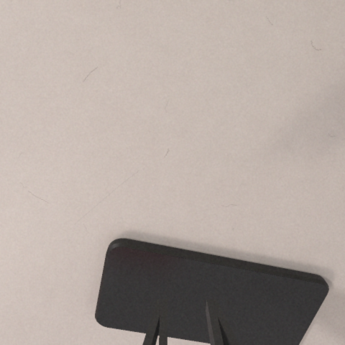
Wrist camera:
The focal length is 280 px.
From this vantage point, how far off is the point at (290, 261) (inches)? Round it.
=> Roughly 8 in from the viewpoint.
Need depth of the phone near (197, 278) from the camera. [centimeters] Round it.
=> The depth is 19 cm.
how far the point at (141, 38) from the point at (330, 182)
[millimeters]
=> That's roughly 137 mm.
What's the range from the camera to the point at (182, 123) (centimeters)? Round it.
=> Estimated at 16 cm.
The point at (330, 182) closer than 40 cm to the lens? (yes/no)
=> yes
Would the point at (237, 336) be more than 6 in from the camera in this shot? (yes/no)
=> yes
